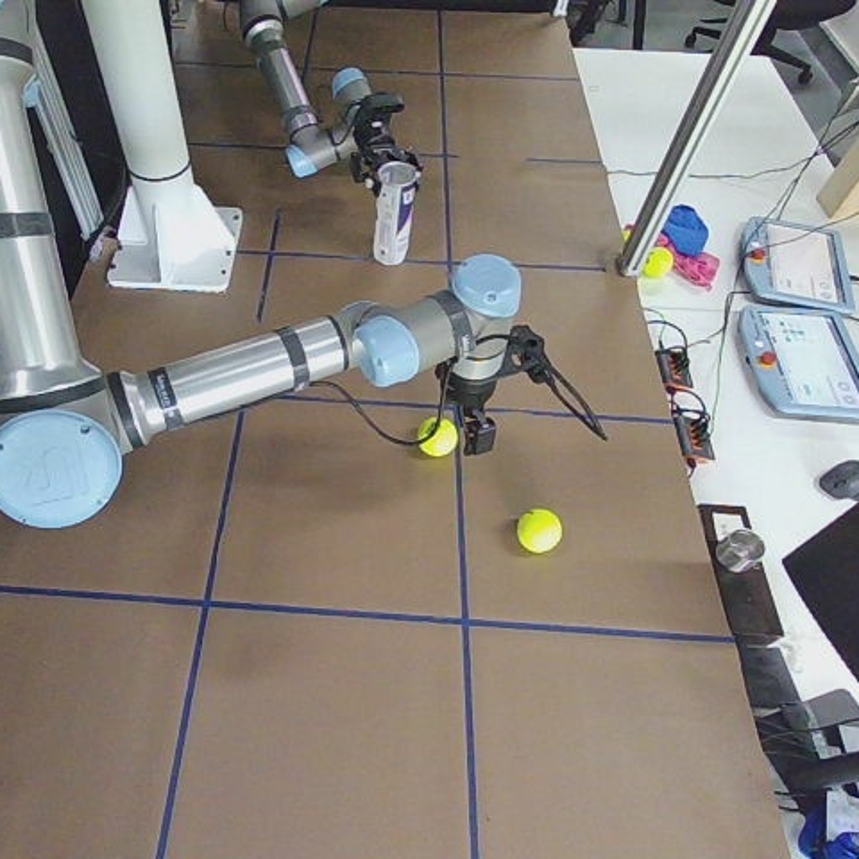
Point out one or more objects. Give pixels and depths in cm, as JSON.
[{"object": "Wilson tennis ball can", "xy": [398, 179], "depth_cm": 134.5}, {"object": "pink cloth", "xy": [702, 269], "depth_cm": 157.7}, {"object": "aluminium frame post", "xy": [745, 31], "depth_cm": 102.0}, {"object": "black computer mouse", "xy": [852, 480], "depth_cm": 122.3}, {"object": "black computer monitor", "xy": [852, 575], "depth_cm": 88.2}, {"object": "blue cloth", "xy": [688, 231], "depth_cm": 164.8}]
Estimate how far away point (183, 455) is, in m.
1.176
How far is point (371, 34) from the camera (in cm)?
206.1
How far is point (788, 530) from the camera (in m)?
1.203
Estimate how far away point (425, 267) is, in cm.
145.4
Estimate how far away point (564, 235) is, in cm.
151.4
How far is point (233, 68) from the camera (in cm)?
194.6
